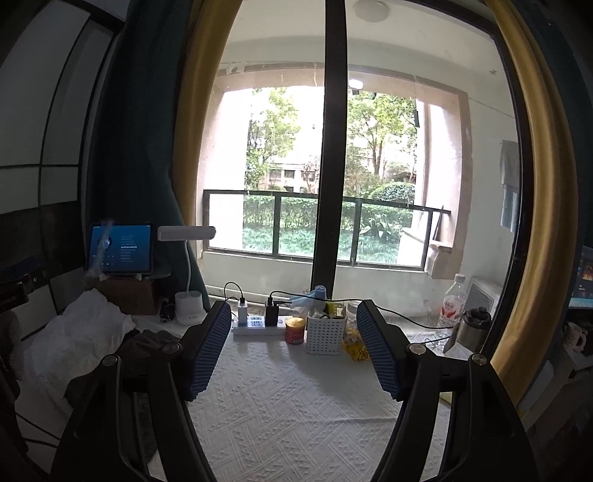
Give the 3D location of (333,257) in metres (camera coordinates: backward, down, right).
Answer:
(-0.660, 0.044, 0.116)

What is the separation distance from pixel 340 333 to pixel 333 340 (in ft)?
0.086

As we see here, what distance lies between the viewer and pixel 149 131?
1.626 ft

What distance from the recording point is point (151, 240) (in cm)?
62.8

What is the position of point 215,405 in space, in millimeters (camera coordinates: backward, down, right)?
(-353, 324, -156)

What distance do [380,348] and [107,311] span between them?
2.321ft

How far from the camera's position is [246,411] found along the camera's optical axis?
0.348 m

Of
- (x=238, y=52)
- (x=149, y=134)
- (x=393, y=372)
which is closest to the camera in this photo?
(x=393, y=372)

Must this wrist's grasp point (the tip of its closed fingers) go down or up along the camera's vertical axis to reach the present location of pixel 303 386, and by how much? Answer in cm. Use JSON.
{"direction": "down", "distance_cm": 27.6}

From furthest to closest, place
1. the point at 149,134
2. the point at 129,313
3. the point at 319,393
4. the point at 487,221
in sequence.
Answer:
the point at 487,221 → the point at 129,313 → the point at 149,134 → the point at 319,393

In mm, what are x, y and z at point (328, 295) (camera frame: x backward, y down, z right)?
(-685, 162, 107)

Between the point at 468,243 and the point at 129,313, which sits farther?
the point at 468,243

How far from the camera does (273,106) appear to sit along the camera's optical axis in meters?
0.685

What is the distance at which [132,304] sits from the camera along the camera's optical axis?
0.571m

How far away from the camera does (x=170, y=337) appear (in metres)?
0.507

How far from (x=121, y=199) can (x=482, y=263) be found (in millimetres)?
2620

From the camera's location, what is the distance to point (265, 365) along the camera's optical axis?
0.494 metres

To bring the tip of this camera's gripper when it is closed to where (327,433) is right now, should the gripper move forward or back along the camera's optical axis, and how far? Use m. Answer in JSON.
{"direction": "forward", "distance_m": 0.168}

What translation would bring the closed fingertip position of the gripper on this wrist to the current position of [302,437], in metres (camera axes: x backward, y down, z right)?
(-0.161, 0.301, 0.016)

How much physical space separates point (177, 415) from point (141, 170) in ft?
2.298

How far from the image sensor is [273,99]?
2.222ft

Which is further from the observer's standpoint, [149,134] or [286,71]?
[286,71]

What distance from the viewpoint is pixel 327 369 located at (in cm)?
48.7

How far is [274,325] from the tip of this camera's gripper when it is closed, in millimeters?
546

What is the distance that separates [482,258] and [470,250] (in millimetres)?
184

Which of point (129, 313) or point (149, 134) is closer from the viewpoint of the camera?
point (149, 134)

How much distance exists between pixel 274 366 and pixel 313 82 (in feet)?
2.814
